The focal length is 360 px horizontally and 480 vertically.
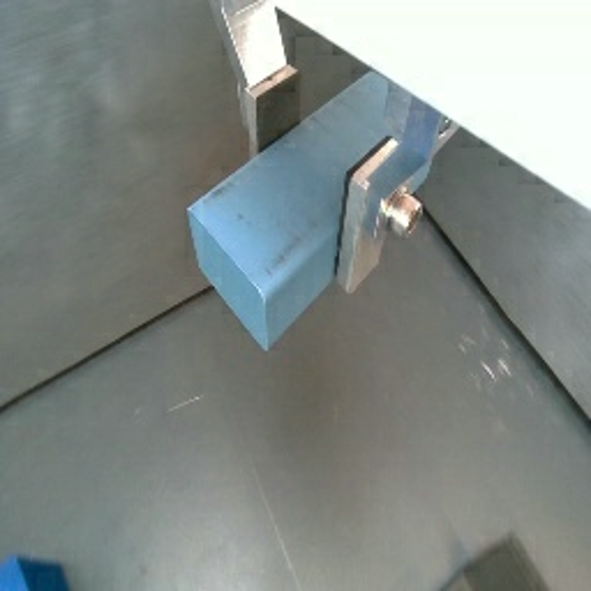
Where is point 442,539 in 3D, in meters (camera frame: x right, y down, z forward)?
(0.112, 0.132, 0.260)

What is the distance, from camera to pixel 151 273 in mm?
317

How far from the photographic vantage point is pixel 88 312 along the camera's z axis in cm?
30.3

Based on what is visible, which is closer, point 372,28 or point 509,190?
point 372,28

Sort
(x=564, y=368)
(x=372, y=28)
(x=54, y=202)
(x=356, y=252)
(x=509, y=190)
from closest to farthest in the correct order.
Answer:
(x=372, y=28)
(x=356, y=252)
(x=54, y=202)
(x=564, y=368)
(x=509, y=190)

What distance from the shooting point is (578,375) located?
0.974 feet

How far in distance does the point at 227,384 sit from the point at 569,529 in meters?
0.272

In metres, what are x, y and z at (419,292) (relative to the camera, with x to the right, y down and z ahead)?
(0.127, -0.004, 0.350)

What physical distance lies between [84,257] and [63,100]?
0.091 metres

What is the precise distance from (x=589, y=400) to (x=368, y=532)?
20.0 cm

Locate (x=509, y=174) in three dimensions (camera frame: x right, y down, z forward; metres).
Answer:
(0.208, -0.088, 0.338)

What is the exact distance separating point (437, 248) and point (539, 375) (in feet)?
0.413

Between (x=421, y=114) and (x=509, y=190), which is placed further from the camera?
(x=509, y=190)

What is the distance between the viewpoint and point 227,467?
0.915 feet

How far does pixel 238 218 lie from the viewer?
133 millimetres

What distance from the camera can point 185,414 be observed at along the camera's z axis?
296mm

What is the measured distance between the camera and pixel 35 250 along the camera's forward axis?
0.280 metres

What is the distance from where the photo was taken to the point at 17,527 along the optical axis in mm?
259

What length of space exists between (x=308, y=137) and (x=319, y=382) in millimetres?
189

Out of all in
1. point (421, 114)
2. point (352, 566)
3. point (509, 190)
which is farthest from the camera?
point (509, 190)

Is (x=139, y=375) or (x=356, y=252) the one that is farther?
(x=139, y=375)

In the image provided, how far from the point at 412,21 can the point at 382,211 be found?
5.7cm

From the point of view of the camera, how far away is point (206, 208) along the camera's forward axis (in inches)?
5.34
